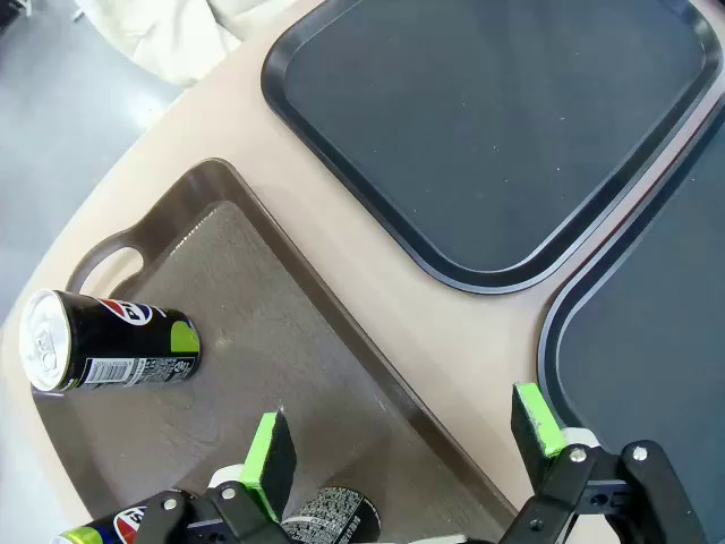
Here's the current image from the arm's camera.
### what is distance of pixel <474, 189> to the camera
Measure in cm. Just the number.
24.7

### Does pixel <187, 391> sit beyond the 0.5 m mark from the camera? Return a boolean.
false

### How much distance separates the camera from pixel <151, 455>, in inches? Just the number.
10.5

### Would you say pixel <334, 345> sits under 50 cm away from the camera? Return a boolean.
true

